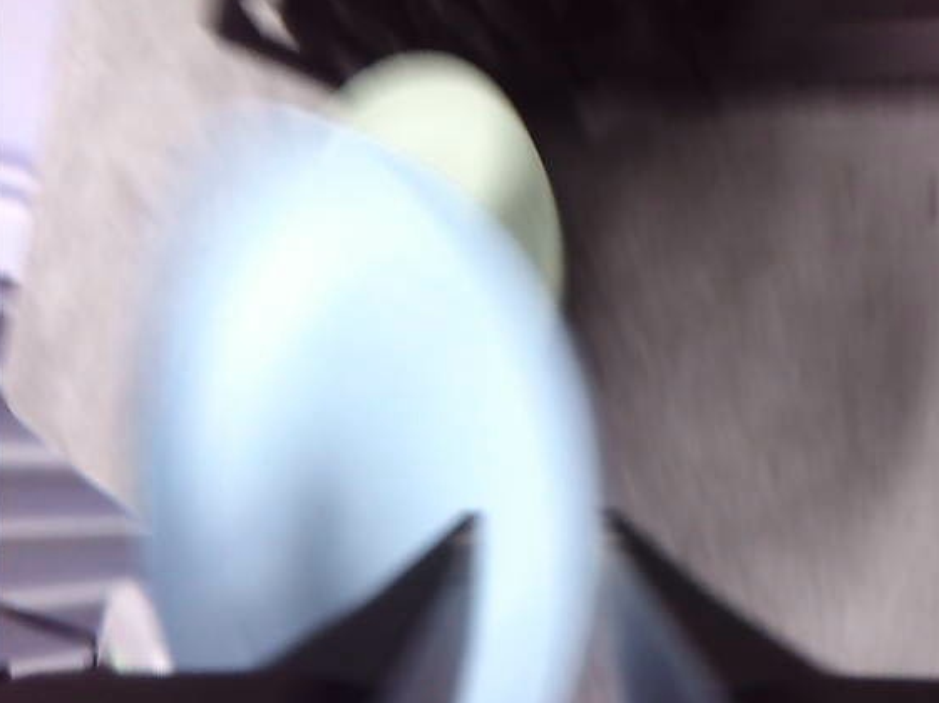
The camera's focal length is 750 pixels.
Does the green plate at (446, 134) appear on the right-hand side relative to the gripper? nope
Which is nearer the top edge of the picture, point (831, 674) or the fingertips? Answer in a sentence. The fingertips are nearer the top of the picture than point (831, 674).
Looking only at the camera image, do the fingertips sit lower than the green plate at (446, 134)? Yep.
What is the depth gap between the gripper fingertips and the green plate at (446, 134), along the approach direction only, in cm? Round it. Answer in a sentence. The forward distance from the fingertips along the gripper's pointing direction to the green plate at (446, 134) is 22 cm.
